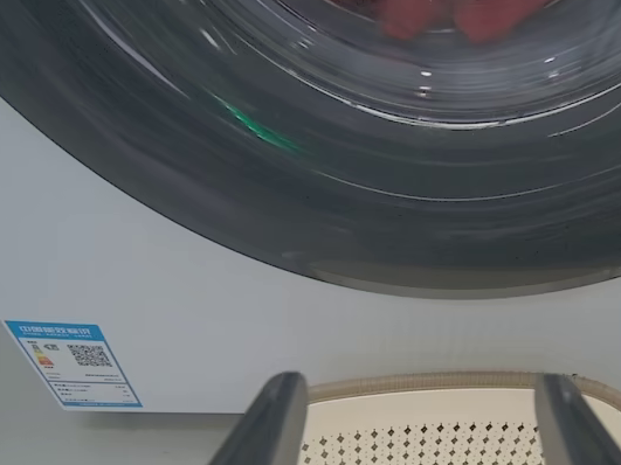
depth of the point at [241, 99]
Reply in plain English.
The point at [241, 99] appears at a camera distance of 277 mm.

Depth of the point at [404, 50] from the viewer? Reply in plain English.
The point at [404, 50] lies at roughly 307 mm from the camera.

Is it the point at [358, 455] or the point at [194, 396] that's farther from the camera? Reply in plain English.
Measured from the camera, the farther of the point at [358, 455] and the point at [194, 396] is the point at [194, 396].

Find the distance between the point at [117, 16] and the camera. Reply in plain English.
Relative to the camera, the point at [117, 16] sits at a depth of 266 mm.

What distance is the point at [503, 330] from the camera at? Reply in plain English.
From the viewpoint of this photo, the point at [503, 330] is 378 mm away.

